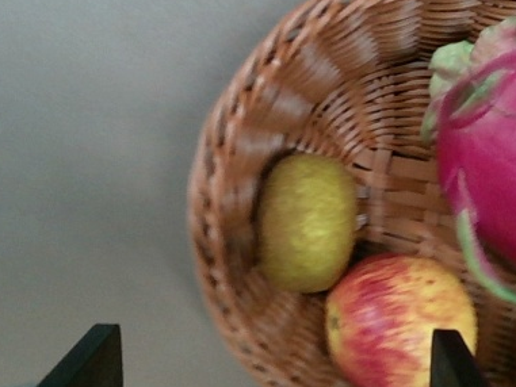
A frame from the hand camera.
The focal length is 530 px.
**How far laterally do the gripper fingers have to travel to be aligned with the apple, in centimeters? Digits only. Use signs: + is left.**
-4.5

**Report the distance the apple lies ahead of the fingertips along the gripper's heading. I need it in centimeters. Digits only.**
6.7

